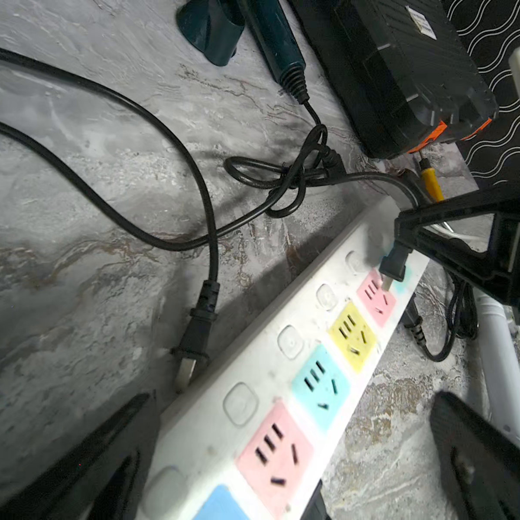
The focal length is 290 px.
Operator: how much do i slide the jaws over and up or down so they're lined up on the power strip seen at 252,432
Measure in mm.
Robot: 21 left, then 45 down
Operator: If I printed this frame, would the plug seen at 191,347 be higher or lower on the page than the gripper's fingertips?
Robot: higher
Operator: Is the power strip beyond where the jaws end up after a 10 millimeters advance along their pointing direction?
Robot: yes
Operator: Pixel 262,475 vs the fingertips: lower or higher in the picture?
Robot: lower
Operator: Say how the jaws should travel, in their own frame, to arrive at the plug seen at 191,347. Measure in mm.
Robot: 54 left, then 22 down, then 48 forward
